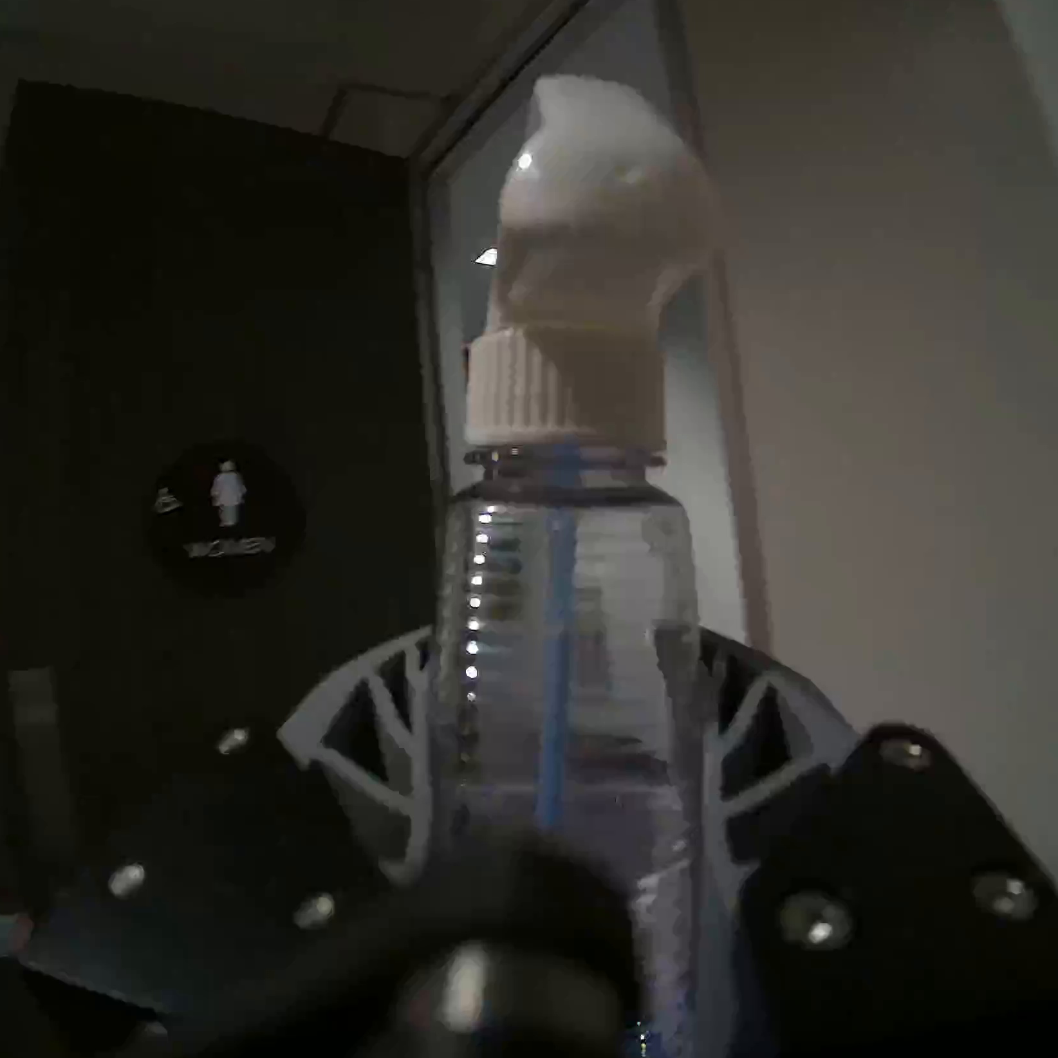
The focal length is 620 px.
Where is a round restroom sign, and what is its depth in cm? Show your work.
Location: (222, 514)
Endpoints: (169, 571), (276, 465)
Span in pixels = √((276 - 169)² + (571 - 465)²) = 151 px
Real span ≈ 28.4 cm
Distance from the camera = focal length × real span / span in pixels = 620 × 28.4 / 151 = 116.6 cm
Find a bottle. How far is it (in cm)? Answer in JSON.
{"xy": [571, 691], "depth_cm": 8.9}
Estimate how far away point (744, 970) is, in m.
0.050
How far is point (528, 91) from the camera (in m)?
1.295
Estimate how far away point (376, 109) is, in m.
1.378
